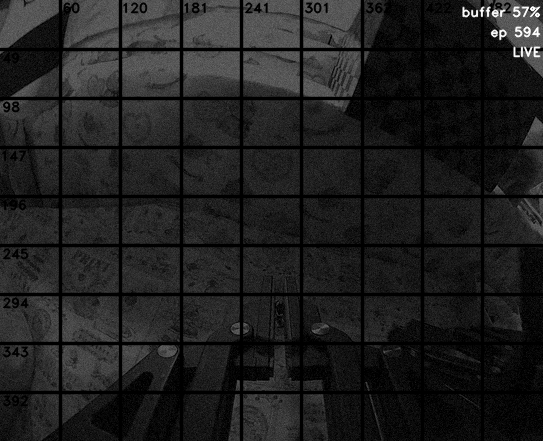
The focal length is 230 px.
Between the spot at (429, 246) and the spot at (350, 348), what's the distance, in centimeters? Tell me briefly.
23.6 centimeters
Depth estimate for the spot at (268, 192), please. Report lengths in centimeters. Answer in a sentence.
I'd estimate 21.4 centimeters.
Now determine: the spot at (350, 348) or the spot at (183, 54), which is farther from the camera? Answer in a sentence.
The spot at (183, 54), it's more distant.
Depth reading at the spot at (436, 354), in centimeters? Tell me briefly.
Maybe 11.3 centimeters.
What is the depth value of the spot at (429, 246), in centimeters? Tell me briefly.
About 23.3 centimeters.
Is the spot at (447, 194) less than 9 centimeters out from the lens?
no
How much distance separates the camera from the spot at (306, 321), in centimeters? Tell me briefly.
Close to 8.0 centimeters.
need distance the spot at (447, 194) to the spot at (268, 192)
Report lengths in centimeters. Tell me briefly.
Somewhere around 18.3 centimeters.
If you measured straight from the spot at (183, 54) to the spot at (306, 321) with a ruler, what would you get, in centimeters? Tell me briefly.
30.6 centimeters
